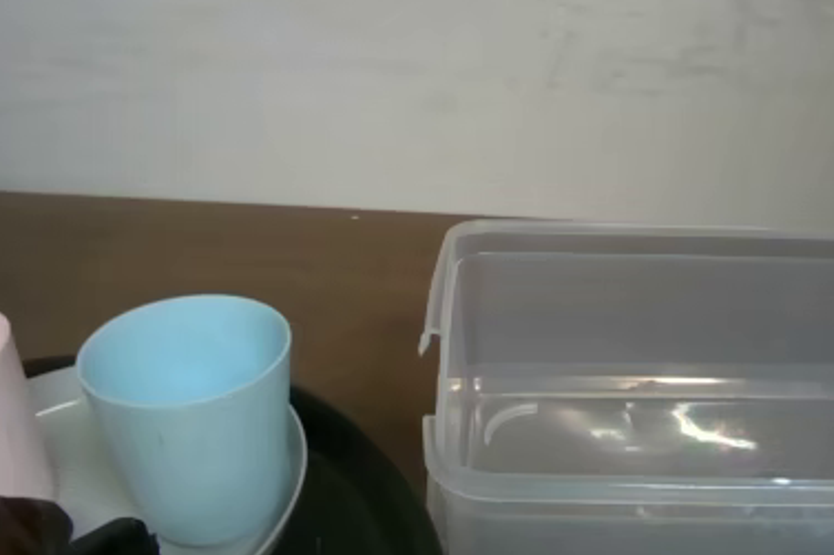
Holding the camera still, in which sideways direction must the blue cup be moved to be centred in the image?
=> right
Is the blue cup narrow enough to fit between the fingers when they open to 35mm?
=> no
